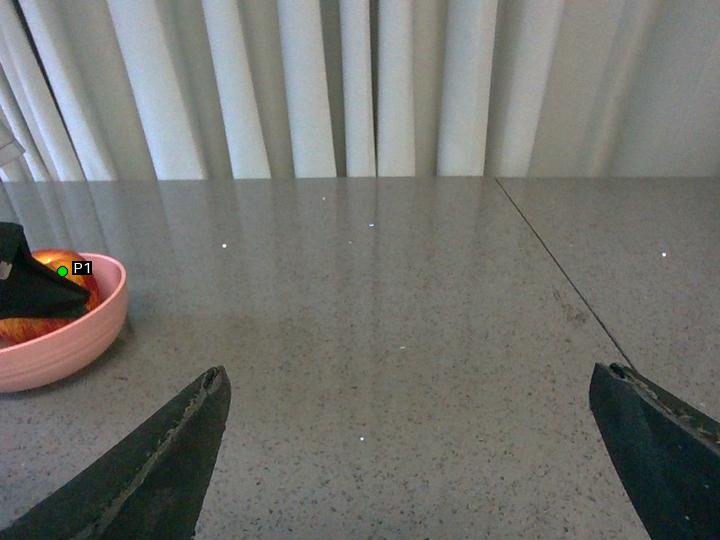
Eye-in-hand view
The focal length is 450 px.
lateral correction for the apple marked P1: left
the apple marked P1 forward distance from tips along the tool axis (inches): 8.8
